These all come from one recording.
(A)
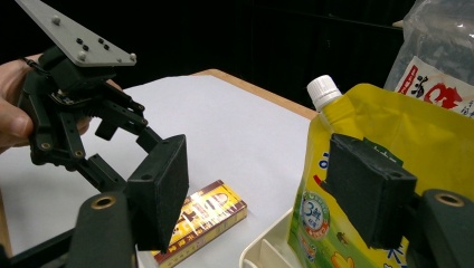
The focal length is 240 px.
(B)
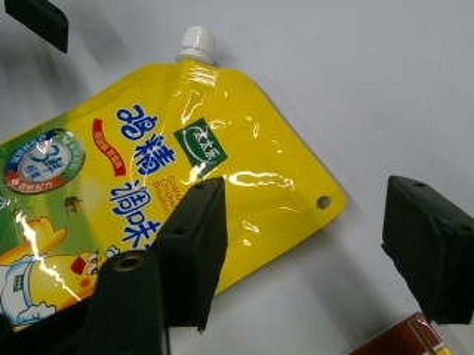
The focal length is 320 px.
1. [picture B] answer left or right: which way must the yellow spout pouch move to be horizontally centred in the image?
Right.
